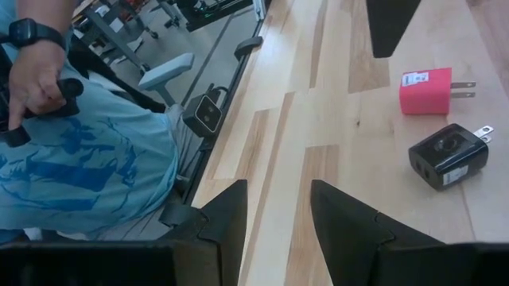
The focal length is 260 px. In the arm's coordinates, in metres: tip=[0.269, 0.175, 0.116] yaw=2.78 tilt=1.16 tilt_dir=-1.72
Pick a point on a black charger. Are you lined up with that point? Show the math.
Black charger: pixel (447, 156)
Where the gripper would land if lowered vertically: (347, 275)
Gap right in the picture ≈ 0.092 m
Gap up in the picture ≈ 0.058 m
Picture right, in the arm's axes = (cos(yaw), sin(yaw)) = (cos(2.78), sin(2.78)) = (-0.935, 0.354)
Picture up, in the arm's axes = (-sin(yaw), cos(yaw)) = (-0.354, -0.935)
Move = gap right × picture right + gap up × picture up = 0.092 × (-0.935, 0.354) + 0.058 × (-0.354, -0.935) = (-0.107, -0.022) m
Target = tip + move = (0.269, 0.175) + (-0.107, -0.022) = (0.162, 0.153) m
Length of the move = √((-0.107)² + (-0.022)²) = 0.109 m
Lined up (within 0.02 m)? 0.109 ≥ 0.02, so no
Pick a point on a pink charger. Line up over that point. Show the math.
Pink charger: pixel (425, 89)
Where the gripper would land if lowered vertically: (347, 275)
Gap right in the picture ≈ 0.107 m
Gap up in the picture ≈ 0.129 m
Picture right, in the arm's axes = (cos(yaw), sin(yaw)) = (cos(2.78), sin(2.78)) = (-0.935, 0.354)
Picture up, in the arm's axes = (-sin(yaw), cos(yaw)) = (-0.354, -0.935)
Move = gap right × picture right + gap up × picture up = 0.107 × (-0.935, 0.354) + 0.129 × (-0.354, -0.935) = (-0.146, -0.083) m
Target = tip + move = (0.269, 0.175) + (-0.146, -0.083) = (0.123, 0.092) m
Length of the move = √((-0.146)² + (-0.083)²) = 0.168 m
Lined up already (within 0.02 m)? 0.168 ≥ 0.02, so no
